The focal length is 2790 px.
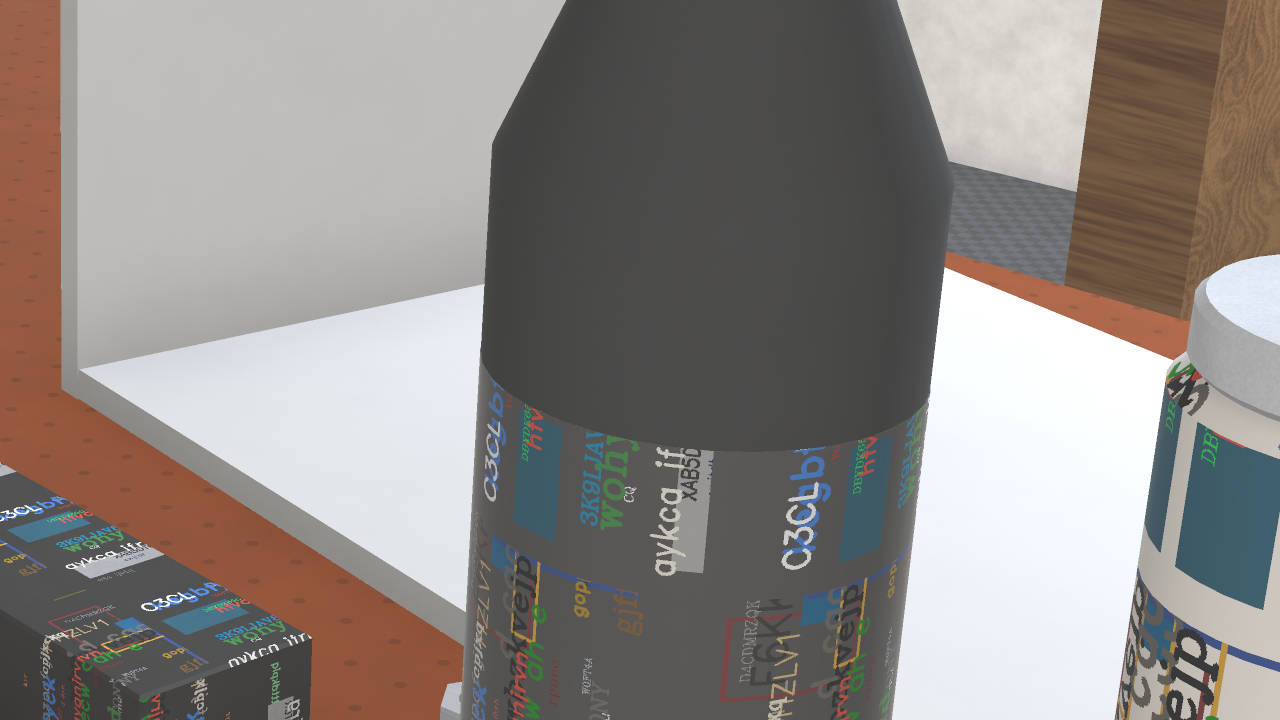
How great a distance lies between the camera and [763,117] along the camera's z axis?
1.392 feet

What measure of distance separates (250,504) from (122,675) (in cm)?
17.8

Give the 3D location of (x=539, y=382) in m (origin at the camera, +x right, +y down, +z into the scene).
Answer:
(-0.016, 0.004, 0.445)

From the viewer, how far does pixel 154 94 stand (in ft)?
2.649

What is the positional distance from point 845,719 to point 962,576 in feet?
0.886

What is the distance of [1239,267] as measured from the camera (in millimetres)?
574

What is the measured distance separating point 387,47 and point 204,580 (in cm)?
27.1

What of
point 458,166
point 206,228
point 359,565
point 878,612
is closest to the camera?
point 878,612

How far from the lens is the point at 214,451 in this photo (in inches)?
30.40

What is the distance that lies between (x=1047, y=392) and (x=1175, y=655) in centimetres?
30.4

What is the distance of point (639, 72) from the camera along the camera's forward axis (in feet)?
1.404

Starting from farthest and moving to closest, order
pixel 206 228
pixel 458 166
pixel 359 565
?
pixel 458 166, pixel 206 228, pixel 359 565

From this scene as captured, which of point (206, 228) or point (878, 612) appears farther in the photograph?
point (206, 228)

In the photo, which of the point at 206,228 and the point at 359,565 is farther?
the point at 206,228

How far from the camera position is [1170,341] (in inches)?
36.95

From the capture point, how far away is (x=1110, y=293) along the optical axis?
1.839m

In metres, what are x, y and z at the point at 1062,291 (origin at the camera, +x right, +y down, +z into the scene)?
(0.148, -0.024, 0.979)

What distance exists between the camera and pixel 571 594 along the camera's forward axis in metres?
0.452

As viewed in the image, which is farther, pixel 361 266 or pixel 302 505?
pixel 361 266

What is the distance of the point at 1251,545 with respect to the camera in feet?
1.773

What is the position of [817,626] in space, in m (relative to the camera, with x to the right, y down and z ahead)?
(0.029, 0.043, 0.454)

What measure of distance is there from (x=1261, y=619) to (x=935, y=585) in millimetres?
188

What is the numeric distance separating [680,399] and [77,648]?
212 mm
